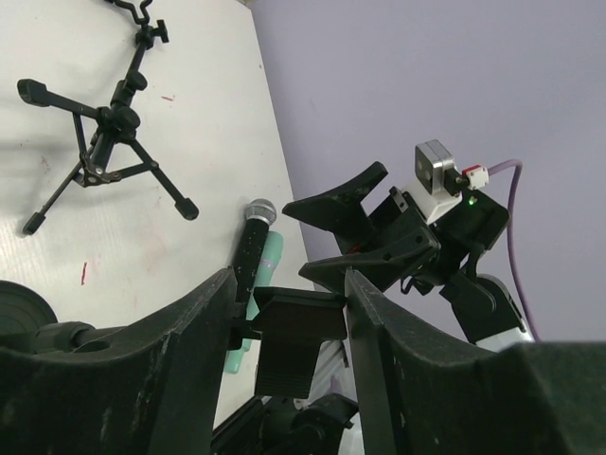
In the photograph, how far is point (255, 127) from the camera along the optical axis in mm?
706

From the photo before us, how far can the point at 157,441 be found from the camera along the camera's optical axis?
0.07 meters

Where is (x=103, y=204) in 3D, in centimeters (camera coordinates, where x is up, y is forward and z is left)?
(3.1, 41.4, 22.7)

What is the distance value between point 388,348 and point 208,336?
0.05 meters

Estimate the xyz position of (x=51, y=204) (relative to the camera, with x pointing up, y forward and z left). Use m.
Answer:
(0.026, 0.349, 0.242)

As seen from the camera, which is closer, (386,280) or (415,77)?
(386,280)

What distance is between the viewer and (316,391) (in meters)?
0.71

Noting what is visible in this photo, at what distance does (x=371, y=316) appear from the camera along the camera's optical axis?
9.4cm

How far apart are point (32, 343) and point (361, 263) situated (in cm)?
25.8

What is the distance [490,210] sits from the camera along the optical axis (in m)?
0.41

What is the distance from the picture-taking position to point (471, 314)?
39.6cm

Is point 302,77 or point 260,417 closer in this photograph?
point 260,417

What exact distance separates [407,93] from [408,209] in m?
0.40

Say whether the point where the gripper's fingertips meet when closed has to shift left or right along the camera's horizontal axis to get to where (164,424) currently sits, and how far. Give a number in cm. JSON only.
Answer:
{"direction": "left", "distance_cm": 2.1}

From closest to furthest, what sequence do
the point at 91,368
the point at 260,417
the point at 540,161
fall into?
1. the point at 91,368
2. the point at 260,417
3. the point at 540,161

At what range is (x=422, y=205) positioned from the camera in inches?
15.06

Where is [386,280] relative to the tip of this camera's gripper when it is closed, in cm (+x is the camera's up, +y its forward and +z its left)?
(-2.7, 20.0, -8.3)

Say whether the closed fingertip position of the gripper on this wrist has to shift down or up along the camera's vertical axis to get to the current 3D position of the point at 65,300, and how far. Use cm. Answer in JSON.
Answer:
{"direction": "down", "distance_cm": 4.9}

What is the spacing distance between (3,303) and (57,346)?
0.426ft

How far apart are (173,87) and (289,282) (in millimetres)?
387

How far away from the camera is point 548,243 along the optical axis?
615mm

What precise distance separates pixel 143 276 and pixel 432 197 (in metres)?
0.34

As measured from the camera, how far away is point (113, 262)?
411mm

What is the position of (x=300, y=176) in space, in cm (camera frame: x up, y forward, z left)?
(12.0, 81.2, 1.1)

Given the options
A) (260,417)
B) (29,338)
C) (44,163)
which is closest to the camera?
(29,338)

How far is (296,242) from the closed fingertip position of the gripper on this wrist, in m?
0.61

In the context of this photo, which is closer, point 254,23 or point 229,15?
point 229,15
